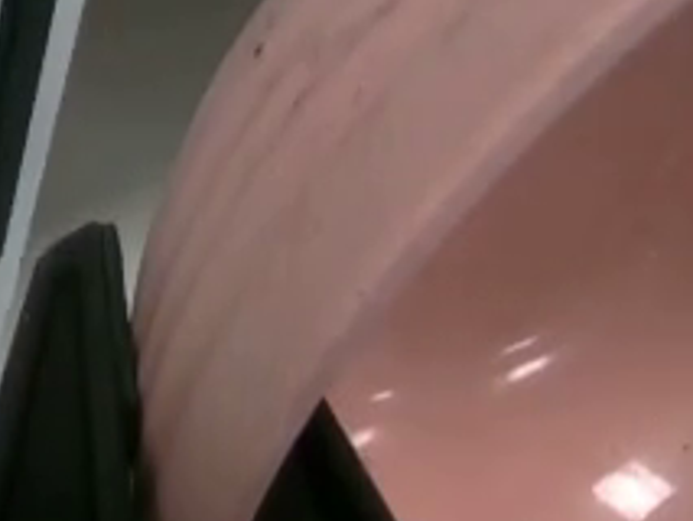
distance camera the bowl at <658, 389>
Along the camera's viewing axis, the bowl at <658, 389> is 163 mm out.
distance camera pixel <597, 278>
Along the camera's viewing axis, pixel <597, 278> is 156 mm out.
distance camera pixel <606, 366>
Along the camera's viewing axis, pixel <606, 366> is 161 mm out.
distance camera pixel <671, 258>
Along the camera's viewing axis, pixel <671, 258> is 158 mm out.
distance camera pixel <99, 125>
Along the camera's viewing axis, pixel <99, 125> is 538 mm out.
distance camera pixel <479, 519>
Along the camera's viewing axis, pixel <479, 519> is 156 mm out.
